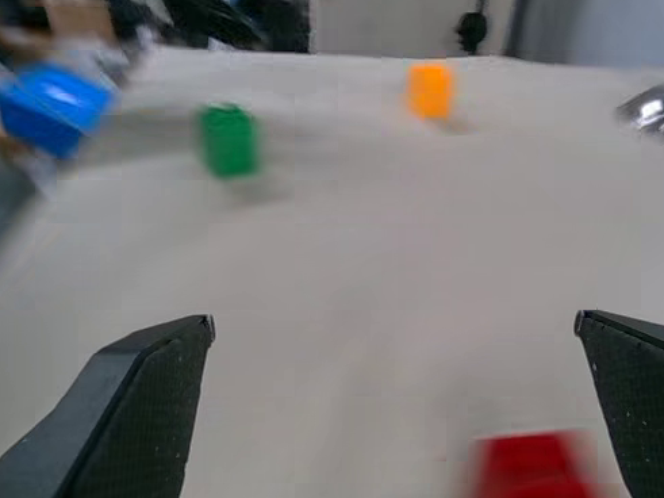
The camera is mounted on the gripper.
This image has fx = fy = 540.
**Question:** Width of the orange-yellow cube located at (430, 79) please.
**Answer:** 4.1 cm

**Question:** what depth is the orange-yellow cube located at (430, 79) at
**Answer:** 48.0 cm

